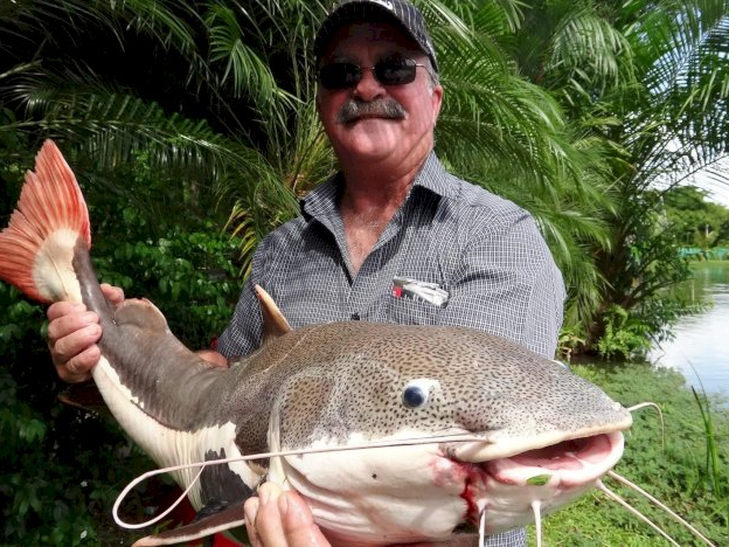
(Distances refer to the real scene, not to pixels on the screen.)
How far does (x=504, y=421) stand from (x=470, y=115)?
5180 millimetres

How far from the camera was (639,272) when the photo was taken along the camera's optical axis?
12.0 meters

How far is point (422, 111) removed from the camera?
7.66ft

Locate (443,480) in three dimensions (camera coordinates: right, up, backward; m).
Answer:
(0.14, -0.36, -1.12)

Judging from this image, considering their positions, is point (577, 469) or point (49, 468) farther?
point (49, 468)

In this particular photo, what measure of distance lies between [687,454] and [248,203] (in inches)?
178

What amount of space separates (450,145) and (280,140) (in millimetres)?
1780

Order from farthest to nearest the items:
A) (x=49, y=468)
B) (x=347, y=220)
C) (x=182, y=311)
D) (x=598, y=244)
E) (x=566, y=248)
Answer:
(x=598, y=244) → (x=566, y=248) → (x=182, y=311) → (x=49, y=468) → (x=347, y=220)

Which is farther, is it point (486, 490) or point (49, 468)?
point (49, 468)

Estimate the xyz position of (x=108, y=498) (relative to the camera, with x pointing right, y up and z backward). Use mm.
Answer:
(-1523, -1337, -3901)

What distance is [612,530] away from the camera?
4784 mm

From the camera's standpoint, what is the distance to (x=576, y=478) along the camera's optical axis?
105cm

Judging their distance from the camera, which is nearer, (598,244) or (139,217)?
(139,217)

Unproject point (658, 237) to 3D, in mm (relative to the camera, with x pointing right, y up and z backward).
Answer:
(5312, 644, -11687)

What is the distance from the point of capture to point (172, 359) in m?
2.20

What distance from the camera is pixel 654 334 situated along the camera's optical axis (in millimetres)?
12789

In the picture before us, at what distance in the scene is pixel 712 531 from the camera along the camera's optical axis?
4.60 meters

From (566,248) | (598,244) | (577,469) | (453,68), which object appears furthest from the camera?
(598,244)

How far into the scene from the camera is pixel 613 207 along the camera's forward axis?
9.21m

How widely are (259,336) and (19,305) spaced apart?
1.40 metres

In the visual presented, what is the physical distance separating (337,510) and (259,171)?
362cm

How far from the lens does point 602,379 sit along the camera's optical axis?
29.8 feet

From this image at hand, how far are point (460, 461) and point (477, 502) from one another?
3.0 inches
